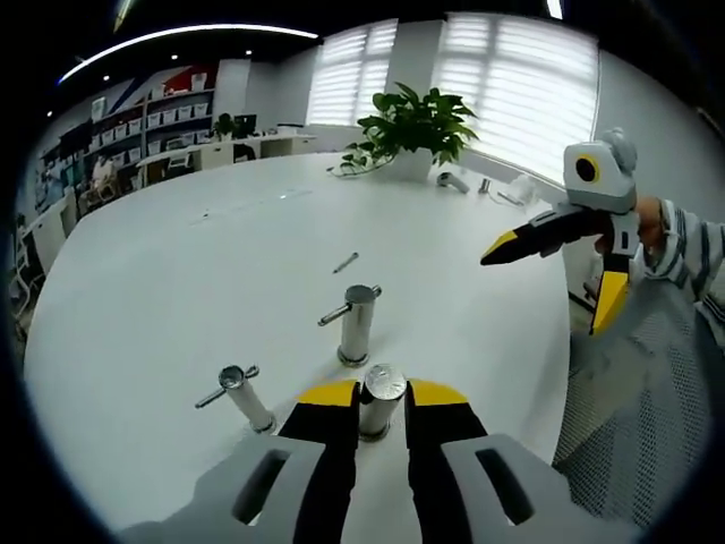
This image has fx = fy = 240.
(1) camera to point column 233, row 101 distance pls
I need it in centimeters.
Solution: 320.9 cm
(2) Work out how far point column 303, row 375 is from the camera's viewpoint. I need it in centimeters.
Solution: 16.2 cm
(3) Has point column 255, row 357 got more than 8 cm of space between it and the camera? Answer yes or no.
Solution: Yes
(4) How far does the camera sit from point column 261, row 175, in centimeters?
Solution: 63.3 cm
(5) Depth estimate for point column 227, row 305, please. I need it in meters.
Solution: 0.202 m
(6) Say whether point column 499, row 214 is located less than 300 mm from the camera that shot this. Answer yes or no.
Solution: No
